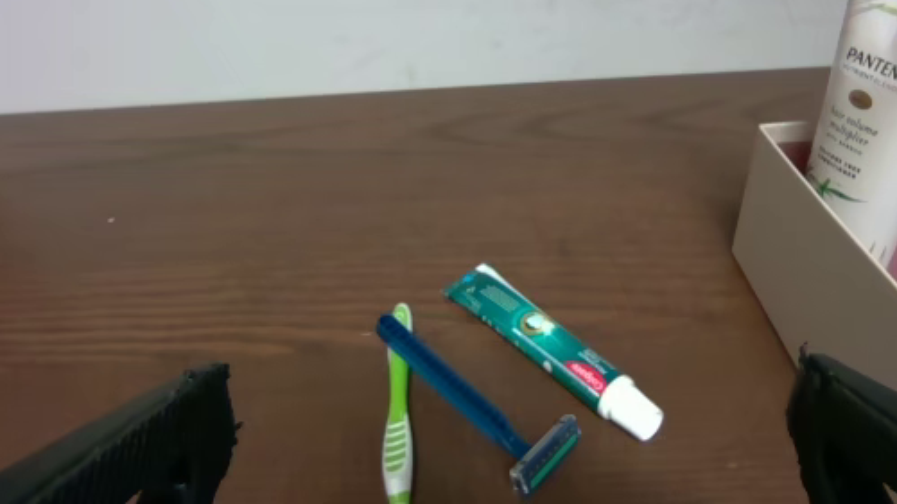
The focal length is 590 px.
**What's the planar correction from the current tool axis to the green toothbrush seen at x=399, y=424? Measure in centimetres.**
left: 4.4, down: 13.8

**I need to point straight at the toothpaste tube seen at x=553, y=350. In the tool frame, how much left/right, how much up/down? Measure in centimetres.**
right: 2.7, down: 13.0

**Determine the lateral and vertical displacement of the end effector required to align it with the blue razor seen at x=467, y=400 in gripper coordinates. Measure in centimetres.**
left: 1.5, down: 14.0

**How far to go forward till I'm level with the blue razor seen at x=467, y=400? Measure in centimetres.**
12.9

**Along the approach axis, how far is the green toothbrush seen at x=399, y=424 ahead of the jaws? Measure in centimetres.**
11.3

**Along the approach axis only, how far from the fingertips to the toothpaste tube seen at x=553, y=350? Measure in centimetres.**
15.2

